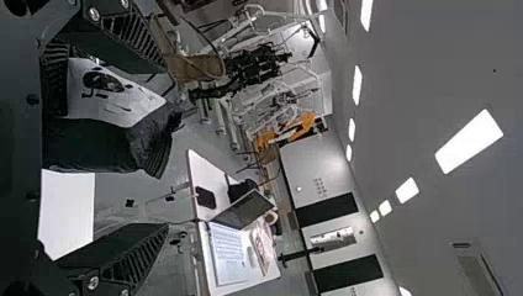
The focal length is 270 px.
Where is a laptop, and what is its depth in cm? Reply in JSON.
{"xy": [227, 225], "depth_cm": 122.1}
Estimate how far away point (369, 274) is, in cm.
854.8
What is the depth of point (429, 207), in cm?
417.2
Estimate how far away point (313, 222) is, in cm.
869.9
